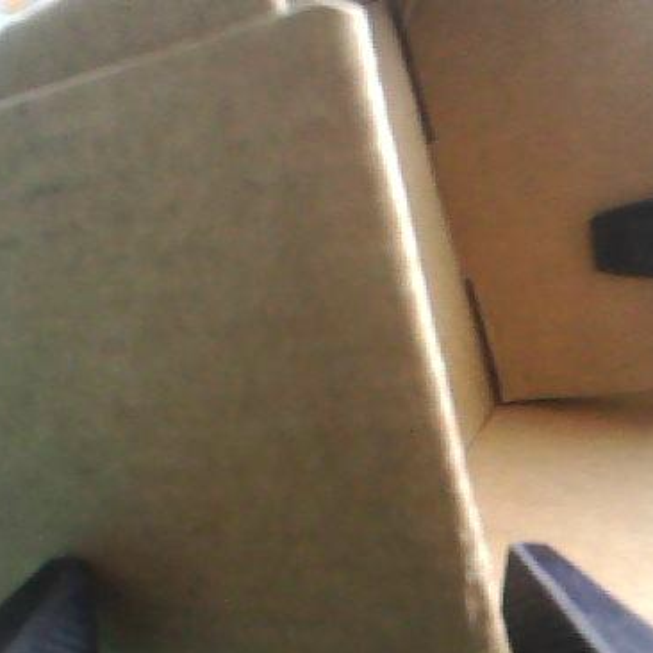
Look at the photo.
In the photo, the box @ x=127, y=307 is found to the left of the gripper.
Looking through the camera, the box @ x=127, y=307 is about 10.1 centimeters away.
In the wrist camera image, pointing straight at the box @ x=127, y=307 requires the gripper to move up.
